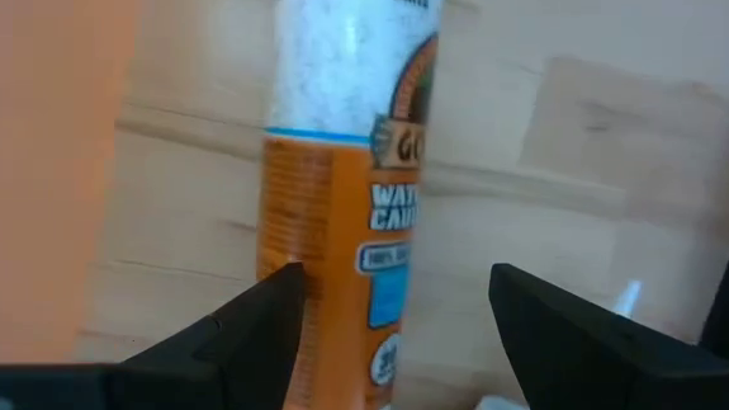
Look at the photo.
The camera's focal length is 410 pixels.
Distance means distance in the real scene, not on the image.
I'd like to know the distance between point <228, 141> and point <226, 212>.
25mm or so.
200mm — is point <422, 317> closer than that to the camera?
Yep
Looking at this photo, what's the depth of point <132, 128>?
It's 137mm away.
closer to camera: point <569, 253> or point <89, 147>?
Point <89, 147> is in front.
